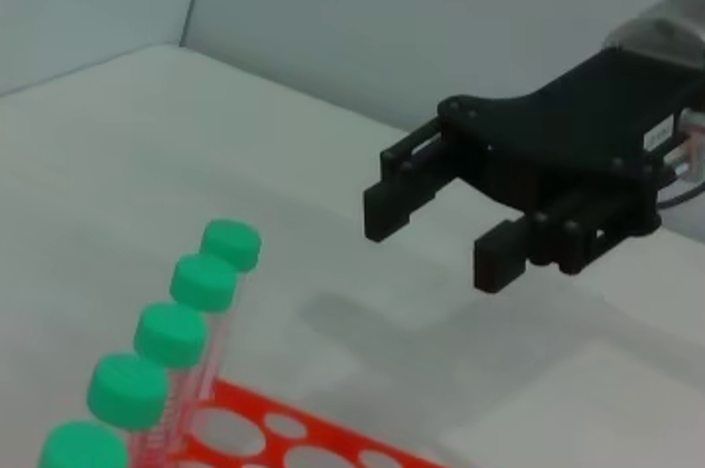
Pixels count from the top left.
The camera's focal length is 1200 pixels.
check: width of the tube cap at pixel [172, 335] < 50 millimeters? True or false?

true

For this image, determine the depth of the tube cap at pixel [172, 335]. Give it in mm. No need to be exact.

Depth: 354 millimeters.

